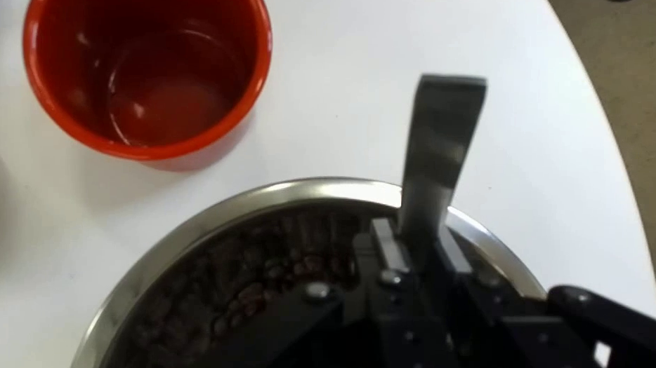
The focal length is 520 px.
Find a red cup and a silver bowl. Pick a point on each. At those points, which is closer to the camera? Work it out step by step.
Red cup: pixel (147, 27), depth ≈ 26.3 cm
Silver bowl: pixel (329, 190), depth ≈ 20.3 cm
Compare the depths: 20.3 < 26.3
Closer: silver bowl
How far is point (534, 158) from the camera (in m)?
0.290
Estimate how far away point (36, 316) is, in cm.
26.0
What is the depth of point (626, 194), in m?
0.292
